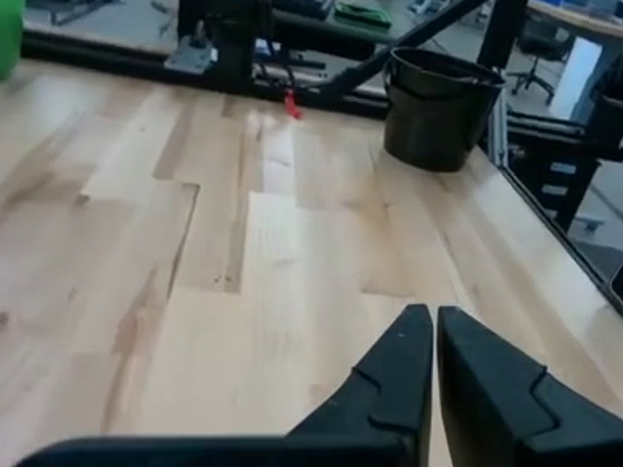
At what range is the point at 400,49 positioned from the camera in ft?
2.188

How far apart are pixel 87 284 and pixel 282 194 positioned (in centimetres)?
19.5

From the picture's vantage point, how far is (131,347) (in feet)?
1.016

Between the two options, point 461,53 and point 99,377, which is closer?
point 99,377

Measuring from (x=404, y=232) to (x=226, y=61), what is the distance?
39.2 cm

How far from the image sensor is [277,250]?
0.413 metres

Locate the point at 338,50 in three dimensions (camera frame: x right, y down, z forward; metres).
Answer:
(0.059, -0.376, 1.077)

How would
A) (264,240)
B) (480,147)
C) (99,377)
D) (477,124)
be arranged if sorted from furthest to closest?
(480,147), (477,124), (264,240), (99,377)

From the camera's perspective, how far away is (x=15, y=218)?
1.315 ft

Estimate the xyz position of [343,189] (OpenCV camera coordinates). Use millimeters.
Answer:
(34, -45, 527)

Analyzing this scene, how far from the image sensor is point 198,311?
0.343m

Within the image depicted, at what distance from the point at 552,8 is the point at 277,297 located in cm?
264.9

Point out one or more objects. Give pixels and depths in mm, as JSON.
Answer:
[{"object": "wooden table", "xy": [158, 248], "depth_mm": 393}, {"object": "black basket", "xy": [441, 103], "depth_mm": 601}]

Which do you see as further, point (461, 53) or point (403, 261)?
point (461, 53)

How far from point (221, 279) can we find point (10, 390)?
13.7cm

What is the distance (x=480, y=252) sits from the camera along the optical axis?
461mm

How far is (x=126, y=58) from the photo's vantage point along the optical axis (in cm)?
71.9

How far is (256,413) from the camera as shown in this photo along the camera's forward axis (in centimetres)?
28.0
